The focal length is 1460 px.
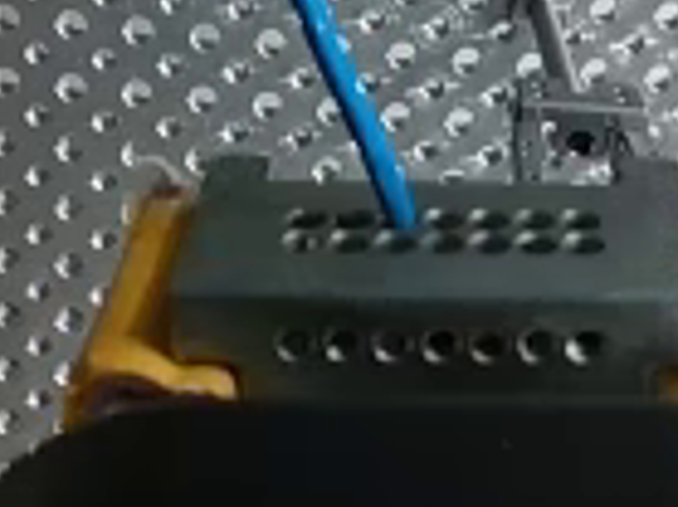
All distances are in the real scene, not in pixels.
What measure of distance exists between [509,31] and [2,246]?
177mm

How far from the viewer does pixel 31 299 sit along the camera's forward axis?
488mm

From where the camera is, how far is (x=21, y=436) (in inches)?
20.09

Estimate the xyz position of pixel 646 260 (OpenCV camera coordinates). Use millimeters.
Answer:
(24, 1, 115)

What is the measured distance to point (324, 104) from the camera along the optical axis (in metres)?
0.453

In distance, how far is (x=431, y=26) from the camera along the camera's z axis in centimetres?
44.0

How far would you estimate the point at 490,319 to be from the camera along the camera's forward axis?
0.113 meters

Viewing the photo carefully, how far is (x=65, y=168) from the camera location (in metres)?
0.466

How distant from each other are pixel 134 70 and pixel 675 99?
168mm

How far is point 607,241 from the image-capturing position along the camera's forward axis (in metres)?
0.118

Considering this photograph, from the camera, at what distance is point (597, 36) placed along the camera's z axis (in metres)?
0.439

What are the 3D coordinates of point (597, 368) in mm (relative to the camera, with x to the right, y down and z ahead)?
(21, 9, 116)

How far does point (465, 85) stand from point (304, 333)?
0.340 meters

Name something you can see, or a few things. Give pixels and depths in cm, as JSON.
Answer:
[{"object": "grey perforated connector", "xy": [436, 265], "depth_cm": 11.6}]
